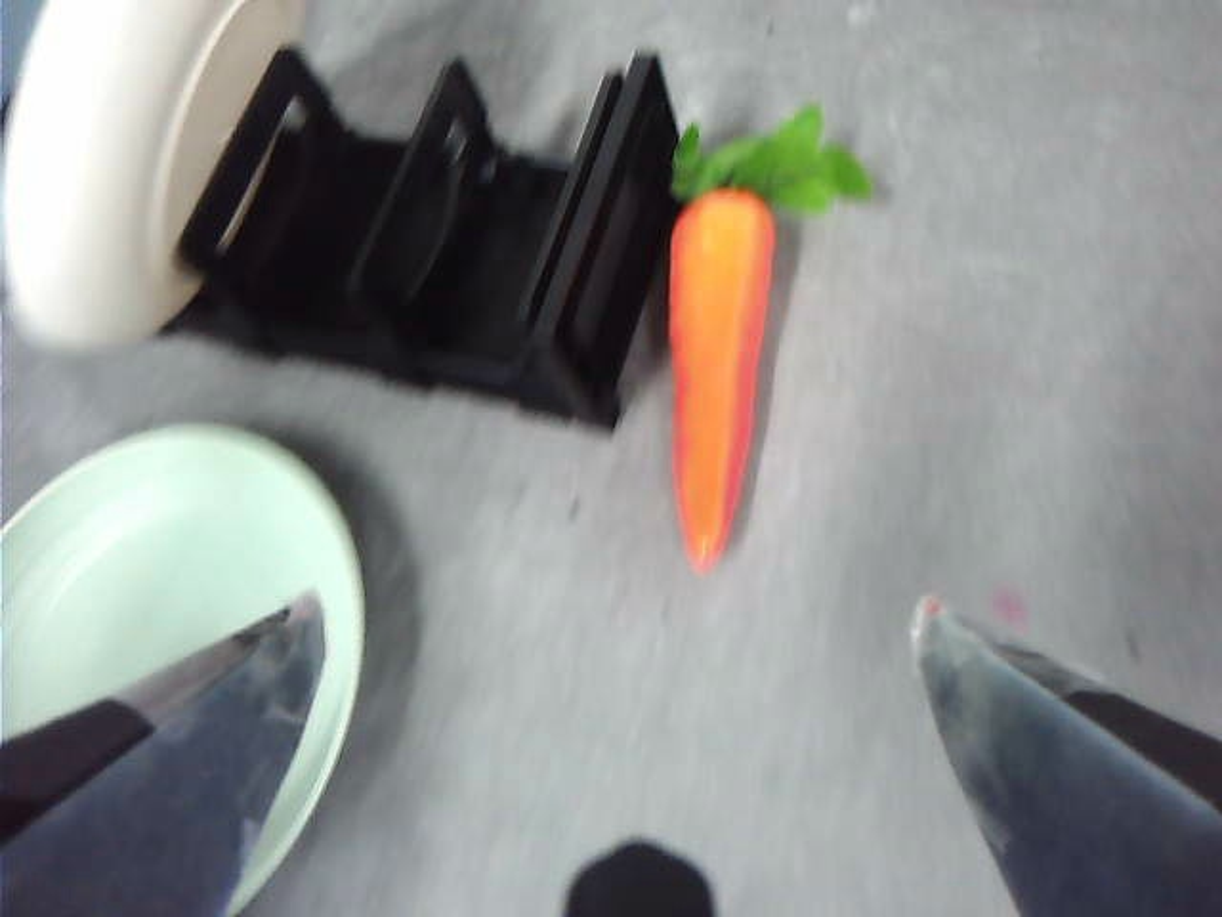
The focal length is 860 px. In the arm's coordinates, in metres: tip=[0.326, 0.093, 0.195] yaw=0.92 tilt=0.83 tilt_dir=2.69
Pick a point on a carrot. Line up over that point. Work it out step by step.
Carrot: pixel (718, 363)
Spot straight below the gripper: (730, 750)
Gap right in the image ≈ 0.006 m
Gap up in the image ≈ 0.131 m
Image right, in the arm's axes = (cos(yaw), sin(yaw)) = (cos(0.92), sin(0.92)) = (0.606, 0.796)
Image up, in the arm's axes = (-sin(yaw), cos(yaw)) = (-0.796, 0.606)
Move = gap right × image right + gap up × image up = 0.006 × (0.606, 0.796) + 0.131 × (-0.796, 0.606) = (-0.101, 0.084) m
New position = tip + move = (0.326, 0.093) + (-0.101, 0.084) = (0.225, 0.177) m
Distance to move = √((-0.101)² + 0.084²) = 0.131 m
Already lined up (within 0.02 m)? 0.131 ≥ 0.02, so no
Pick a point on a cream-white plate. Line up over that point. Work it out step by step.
Cream-white plate: pixel (104, 163)
Spot straight below the gripper: (730, 750)
Gap right in the image ≈ -0.178 m
Gap up in the image ≈ 0.166 m
Image right, in the arm's axes = (cos(yaw), sin(yaw)) = (cos(0.92), sin(0.92)) = (0.606, 0.796)
Image up, in the arm's axes = (-sin(yaw), cos(yaw)) = (-0.796, 0.606)
Move = gap right × image right + gap up × image up = -0.178 × (0.606, 0.796) + 0.166 × (-0.796, 0.606) = (-0.240, -0.041) m
New position = tip + move = (0.326, 0.093) + (-0.240, -0.041) = (0.086, 0.052) m
Distance to move = √((-0.240)² + (-0.041)²) = 0.243 m
Already lined up (within 0.02 m)? 0.243 ≥ 0.02, so no
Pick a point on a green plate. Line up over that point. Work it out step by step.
Green plate: pixel (153, 593)
Spot straight below the gripper: (730, 750)
Gap right in the image ≈ -0.242 m
Gap up in the image ≈ 0.068 m
Image right, in the arm's axes = (cos(yaw), sin(yaw)) = (cos(0.92), sin(0.92)) = (0.606, 0.796)
Image up, in the arm's axes = (-sin(yaw), cos(yaw)) = (-0.796, 0.606)
Move = gap right × image right + gap up × image up = -0.242 × (0.606, 0.796) + 0.068 × (-0.796, 0.606) = (-0.201, -0.151) m
New position = tip + move = (0.326, 0.093) + (-0.201, -0.151) = (0.125, -0.058) m
Distance to move = √((-0.201)² + (-0.151)²) = 0.251 m
Already lined up (within 0.02 m)? 0.251 ≥ 0.02, so no
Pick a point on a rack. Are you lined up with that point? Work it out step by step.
Rack: pixel (438, 247)
Spot straight below the gripper: (730, 750)
Gap right in the image ≈ -0.110 m
Gap up in the image ≈ 0.200 m
Image right, in the arm's axes = (cos(yaw), sin(yaw)) = (cos(0.92), sin(0.92)) = (0.606, 0.796)
Image up, in the arm's axes = (-sin(yaw), cos(yaw)) = (-0.796, 0.606)
Move = gap right × image right + gap up × image up = -0.110 × (0.606, 0.796) + 0.200 × (-0.796, 0.606) = (-0.226, 0.034) m
New position = tip + move = (0.326, 0.093) + (-0.226, 0.034) = (0.100, 0.127) m
Distance to move = √((-0.226)² + 0.034²) = 0.229 m
Lined up (within 0.02 m)? 0.229 ≥ 0.02, so no
